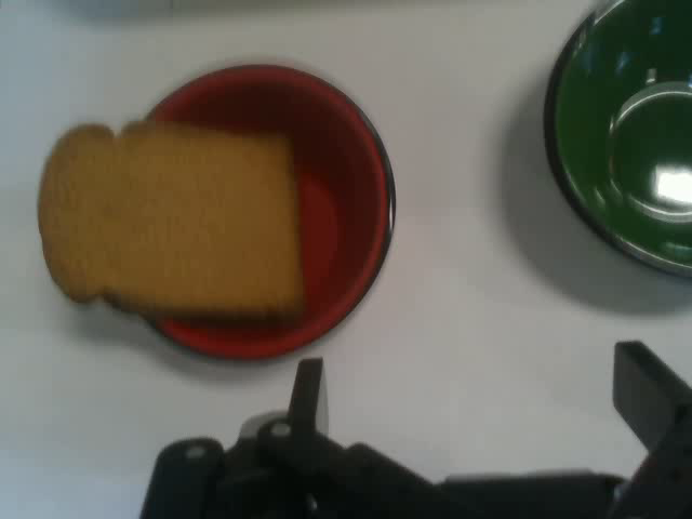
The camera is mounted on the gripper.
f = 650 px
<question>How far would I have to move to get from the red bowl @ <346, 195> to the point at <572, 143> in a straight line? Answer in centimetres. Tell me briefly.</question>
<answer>Straight line: 12.6 centimetres.</answer>
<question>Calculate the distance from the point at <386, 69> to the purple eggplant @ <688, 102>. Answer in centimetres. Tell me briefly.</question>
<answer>I can't tell, because I don't see any purple eggplant.</answer>
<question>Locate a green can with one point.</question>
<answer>I can't find the green can in this picture.</answer>
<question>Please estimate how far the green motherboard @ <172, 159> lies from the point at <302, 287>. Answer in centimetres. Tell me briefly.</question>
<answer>The camera can't see the green motherboard from here.</answer>
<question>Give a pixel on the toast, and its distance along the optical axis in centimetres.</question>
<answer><173, 228>, 34.9 centimetres</answer>
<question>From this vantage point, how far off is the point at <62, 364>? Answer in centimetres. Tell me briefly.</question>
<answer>About 40.0 centimetres.</answer>
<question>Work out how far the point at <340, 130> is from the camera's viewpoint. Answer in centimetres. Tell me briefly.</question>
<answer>It's about 36.1 centimetres away.</answer>
